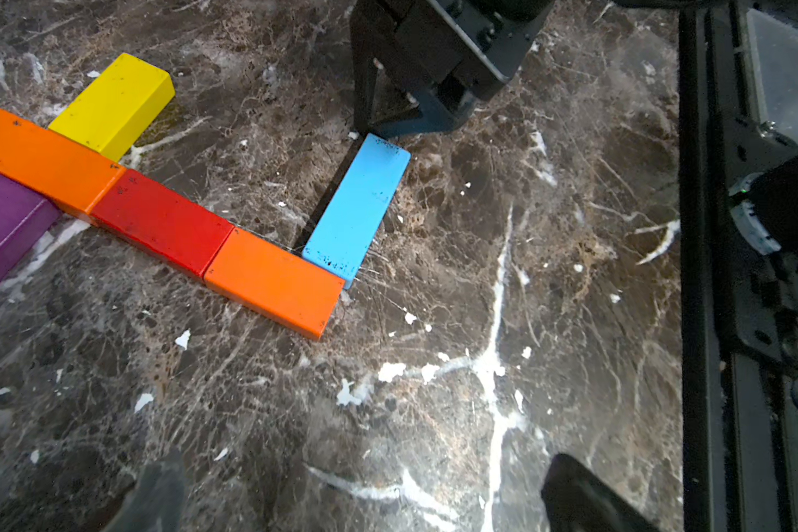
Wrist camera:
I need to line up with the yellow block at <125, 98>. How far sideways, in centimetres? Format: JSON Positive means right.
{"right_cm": -12.5}
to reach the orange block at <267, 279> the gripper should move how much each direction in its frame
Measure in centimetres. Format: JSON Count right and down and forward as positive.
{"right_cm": -4.3, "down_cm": -0.3, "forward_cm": 9.0}
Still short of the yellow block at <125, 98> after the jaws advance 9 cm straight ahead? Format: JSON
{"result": true}
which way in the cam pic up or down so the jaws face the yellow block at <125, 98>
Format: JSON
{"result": "up"}
